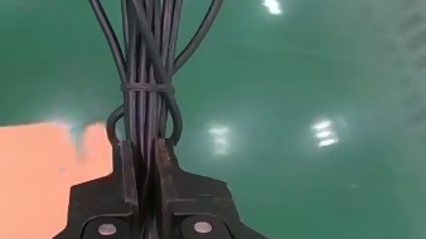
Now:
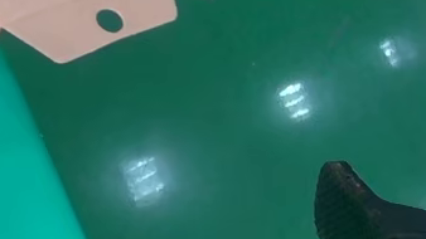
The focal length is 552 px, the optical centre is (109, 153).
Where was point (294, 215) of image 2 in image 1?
out of view
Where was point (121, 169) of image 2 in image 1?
out of view
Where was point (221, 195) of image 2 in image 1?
out of view
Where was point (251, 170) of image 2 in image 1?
out of view
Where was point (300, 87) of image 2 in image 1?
out of view
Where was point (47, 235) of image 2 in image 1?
out of view
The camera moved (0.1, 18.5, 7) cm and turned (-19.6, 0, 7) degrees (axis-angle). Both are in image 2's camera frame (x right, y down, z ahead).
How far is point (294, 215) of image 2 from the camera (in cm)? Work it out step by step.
In image 1: out of view, so can't triangulate
Estimated depth ≈ 62.5 cm
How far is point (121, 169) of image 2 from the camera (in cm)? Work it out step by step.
In image 1: out of view, so can't triangulate
Estimated depth ≈ 50.5 cm
